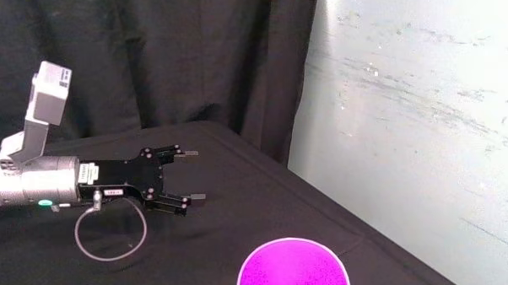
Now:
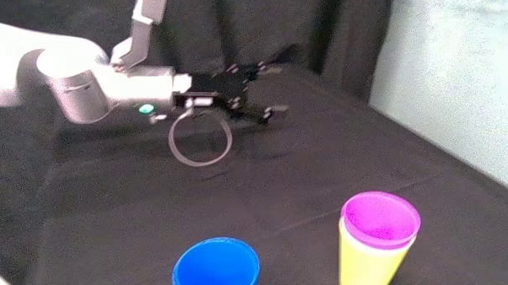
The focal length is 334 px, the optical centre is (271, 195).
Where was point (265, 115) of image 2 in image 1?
[183, 205]
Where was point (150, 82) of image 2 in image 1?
[48, 176]
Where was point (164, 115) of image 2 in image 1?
[69, 204]
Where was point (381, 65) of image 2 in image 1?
[298, 121]
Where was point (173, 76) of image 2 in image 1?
[77, 166]
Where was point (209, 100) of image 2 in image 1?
[120, 191]
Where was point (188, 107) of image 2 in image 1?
[96, 200]
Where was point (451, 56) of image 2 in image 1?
[358, 120]
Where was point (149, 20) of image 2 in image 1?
[46, 123]
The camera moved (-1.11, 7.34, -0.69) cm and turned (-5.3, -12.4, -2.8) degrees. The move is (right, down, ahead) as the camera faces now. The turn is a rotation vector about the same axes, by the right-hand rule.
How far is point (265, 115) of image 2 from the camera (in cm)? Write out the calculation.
Match in image 1: (183, 205)
Lens distortion: small
Corrected for the turn = (183, 205) rotated by (5.3, 12.4, 2.8) degrees = (258, 172)
Shift in y = 172 - 115 = 57 px
Pixels from centre = 172 - 195 = -23 px
Depth = (focal length · move down - pixels from centre · move ahead) / shift = (334 · 7.34 - (-23) · (-0.69)) / 57 = (2451.56 - 15.87) / 57 = 2435.69 / 57 = 42.7 cm
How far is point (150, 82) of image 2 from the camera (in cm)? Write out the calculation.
Match in image 1: (48, 176)
Lens distortion: small
Corrected for the turn = (48, 176) rotated by (5.3, 12.4, 2.8) degrees = (141, 140)
Shift in y = 140 - 82 = 58 px
Pixels from centre = 140 - 195 = -55 px
Depth = (focal length · move down - pixels from centre · move ahead) / shift = (334 · 7.34 - (-55) · (-0.69)) / 58 = (2451.56 - 37.95) / 58 = 2413.61 / 58 = 41.6 cm
